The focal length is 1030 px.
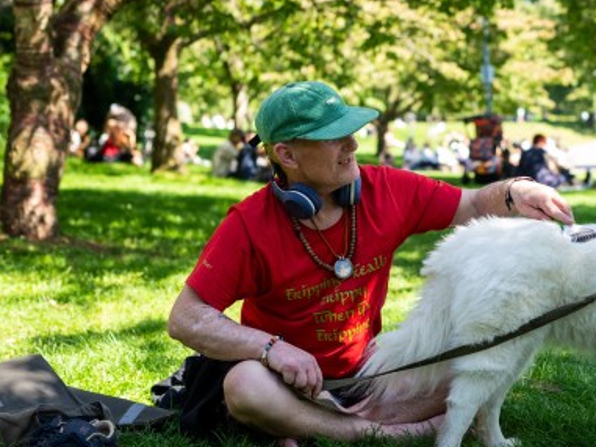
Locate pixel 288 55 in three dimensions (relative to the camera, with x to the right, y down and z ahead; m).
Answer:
(-0.24, -4.43, 27.22)

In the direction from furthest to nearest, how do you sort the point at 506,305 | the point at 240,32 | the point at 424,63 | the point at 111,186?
the point at 424,63 → the point at 240,32 → the point at 111,186 → the point at 506,305

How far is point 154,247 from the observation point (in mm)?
11671

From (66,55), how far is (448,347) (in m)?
8.11

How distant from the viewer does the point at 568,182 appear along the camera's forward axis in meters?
24.5

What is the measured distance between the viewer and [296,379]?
4136 mm

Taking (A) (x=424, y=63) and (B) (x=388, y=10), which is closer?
(B) (x=388, y=10)

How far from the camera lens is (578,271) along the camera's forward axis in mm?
4243

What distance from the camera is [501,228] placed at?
4.26m

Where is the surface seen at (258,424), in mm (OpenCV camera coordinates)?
(-149, 817, 4395)

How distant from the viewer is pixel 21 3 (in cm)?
1107

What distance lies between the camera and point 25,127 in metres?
11.3

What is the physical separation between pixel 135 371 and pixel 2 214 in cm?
607

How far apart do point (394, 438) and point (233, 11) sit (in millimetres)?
21802

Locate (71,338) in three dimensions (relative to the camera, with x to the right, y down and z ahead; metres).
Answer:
(-1.44, 0.73, 7.02)

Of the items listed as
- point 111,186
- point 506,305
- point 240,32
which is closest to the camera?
point 506,305

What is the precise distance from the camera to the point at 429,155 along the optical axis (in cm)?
4750

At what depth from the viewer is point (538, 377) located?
18.8ft

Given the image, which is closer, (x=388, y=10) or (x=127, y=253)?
(x=127, y=253)

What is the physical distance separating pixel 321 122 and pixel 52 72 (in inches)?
305

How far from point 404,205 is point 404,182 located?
0.11 metres

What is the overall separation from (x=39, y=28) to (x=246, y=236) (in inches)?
298

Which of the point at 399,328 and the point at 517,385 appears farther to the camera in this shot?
the point at 517,385
